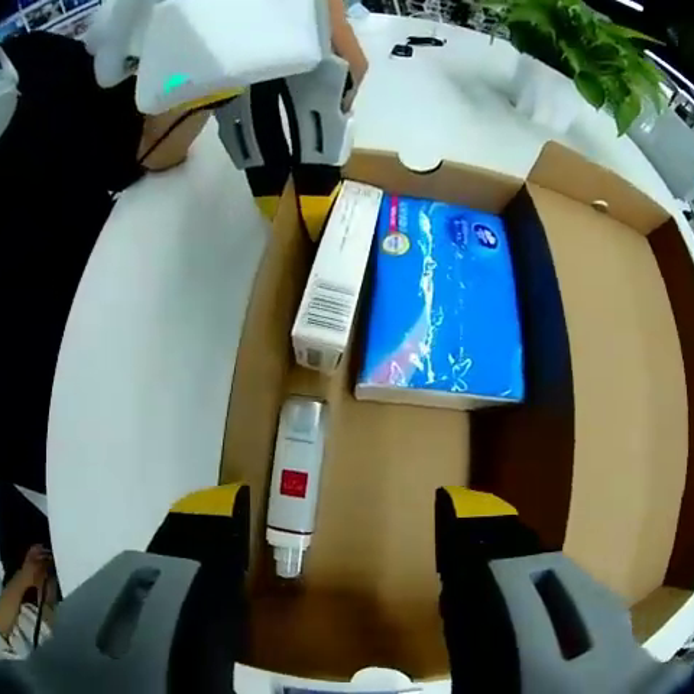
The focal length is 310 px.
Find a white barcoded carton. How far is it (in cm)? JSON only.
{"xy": [328, 304], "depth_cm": 15.7}
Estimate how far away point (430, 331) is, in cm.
15.8
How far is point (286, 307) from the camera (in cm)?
17.6
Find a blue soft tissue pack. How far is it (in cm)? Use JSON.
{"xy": [444, 347], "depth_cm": 15.6}
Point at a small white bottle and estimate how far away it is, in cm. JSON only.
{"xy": [302, 418], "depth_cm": 17.3}
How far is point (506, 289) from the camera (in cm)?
16.5
